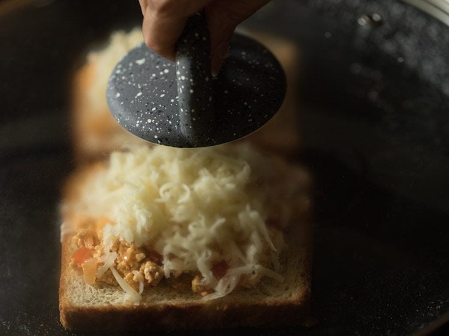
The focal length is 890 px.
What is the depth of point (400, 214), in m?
0.425
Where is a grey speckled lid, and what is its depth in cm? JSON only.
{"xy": [196, 91], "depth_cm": 39.4}
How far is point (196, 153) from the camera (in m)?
0.410
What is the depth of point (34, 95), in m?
0.473
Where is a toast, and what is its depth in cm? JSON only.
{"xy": [181, 298], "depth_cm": 39.4}
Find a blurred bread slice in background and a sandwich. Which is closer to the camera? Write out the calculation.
Blurred bread slice in background: at (94, 101), depth ≈ 45.2 cm
Sandwich: at (185, 241), depth ≈ 38.7 cm
Depths: 38.7 < 45.2
Closer to the camera: sandwich
